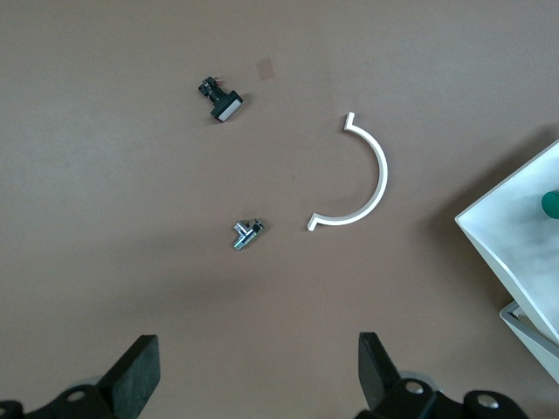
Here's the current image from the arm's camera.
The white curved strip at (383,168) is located 422 mm from the end effector's fingertips.
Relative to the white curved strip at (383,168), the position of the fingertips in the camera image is lower.
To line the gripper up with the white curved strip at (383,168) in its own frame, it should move 168 mm to the right and 99 mm up.
